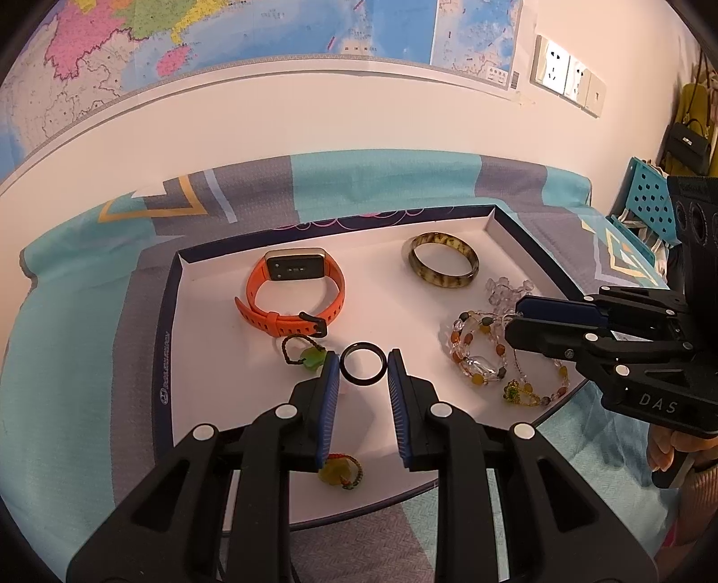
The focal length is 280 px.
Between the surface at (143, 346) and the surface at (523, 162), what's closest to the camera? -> the surface at (143, 346)
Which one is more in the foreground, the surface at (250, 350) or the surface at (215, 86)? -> the surface at (250, 350)
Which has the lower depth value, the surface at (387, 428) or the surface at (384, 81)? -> the surface at (387, 428)
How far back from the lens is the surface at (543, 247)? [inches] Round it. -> around 10 inches
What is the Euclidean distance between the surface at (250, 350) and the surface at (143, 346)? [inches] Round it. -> around 3 inches
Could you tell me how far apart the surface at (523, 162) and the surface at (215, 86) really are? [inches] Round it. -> around 18 inches
